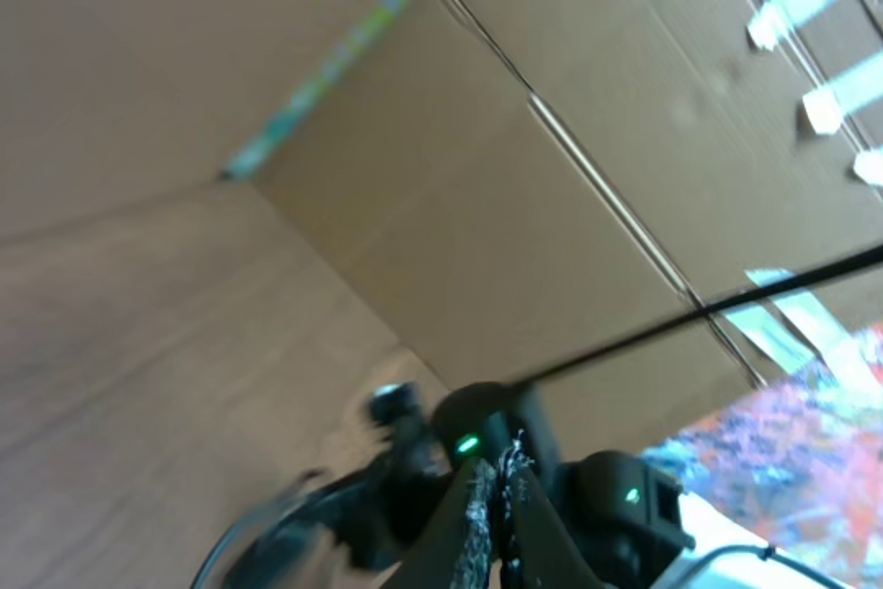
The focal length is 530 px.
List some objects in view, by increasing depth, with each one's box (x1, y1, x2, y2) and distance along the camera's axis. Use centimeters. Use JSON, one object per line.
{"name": "light blue tape strip", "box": [224, 0, 409, 178], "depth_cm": 85.4}
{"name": "light blue tape strip", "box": [723, 304, 814, 375], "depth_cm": 85.9}

